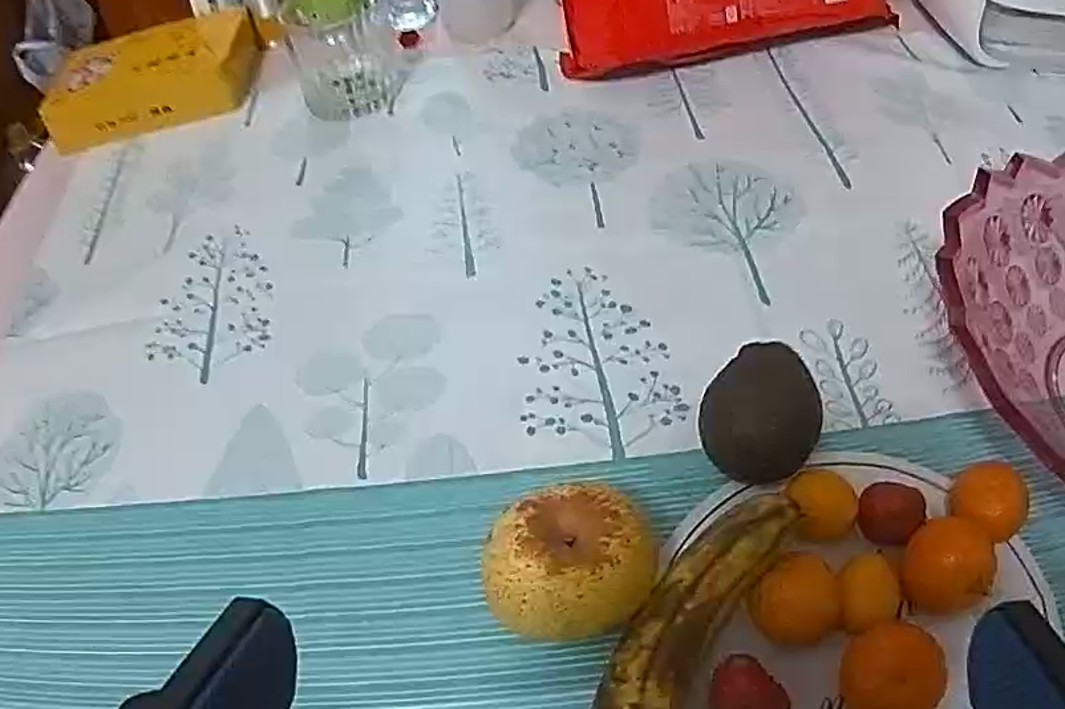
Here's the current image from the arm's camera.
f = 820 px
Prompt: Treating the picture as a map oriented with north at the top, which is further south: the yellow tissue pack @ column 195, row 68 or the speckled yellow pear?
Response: the speckled yellow pear

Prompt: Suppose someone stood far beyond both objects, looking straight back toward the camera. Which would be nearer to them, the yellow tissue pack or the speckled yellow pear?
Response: the yellow tissue pack

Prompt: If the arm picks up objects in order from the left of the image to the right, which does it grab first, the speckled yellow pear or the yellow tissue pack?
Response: the yellow tissue pack

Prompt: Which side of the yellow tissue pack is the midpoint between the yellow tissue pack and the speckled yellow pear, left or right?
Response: right

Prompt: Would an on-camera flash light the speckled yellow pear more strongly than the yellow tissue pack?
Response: yes

